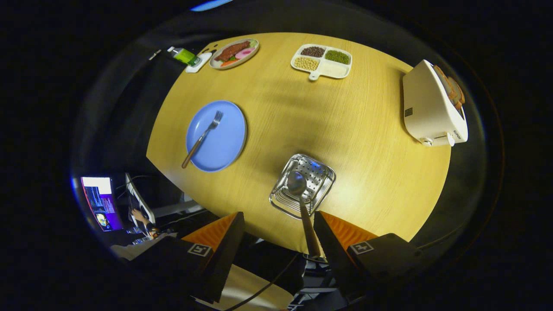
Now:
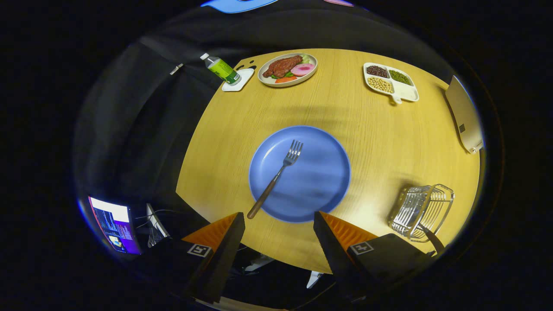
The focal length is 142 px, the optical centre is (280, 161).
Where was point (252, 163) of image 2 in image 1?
[189, 129]
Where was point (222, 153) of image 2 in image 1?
[177, 124]
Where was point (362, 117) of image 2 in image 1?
[273, 93]
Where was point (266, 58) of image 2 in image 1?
[224, 43]
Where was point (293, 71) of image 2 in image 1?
[236, 55]
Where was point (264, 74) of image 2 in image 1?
[216, 58]
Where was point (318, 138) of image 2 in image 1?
[232, 110]
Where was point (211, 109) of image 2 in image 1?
[175, 87]
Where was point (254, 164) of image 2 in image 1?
[190, 129]
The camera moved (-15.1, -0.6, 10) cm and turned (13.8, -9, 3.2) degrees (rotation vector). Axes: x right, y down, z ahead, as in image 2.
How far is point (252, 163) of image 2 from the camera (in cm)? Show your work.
Match in image 1: (189, 129)
Lens distortion: too large to triangulate
Depth ≈ 29.9 cm
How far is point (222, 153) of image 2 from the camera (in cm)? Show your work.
Match in image 1: (177, 124)
Lens distortion: too large to triangulate
Depth ≈ 38.5 cm
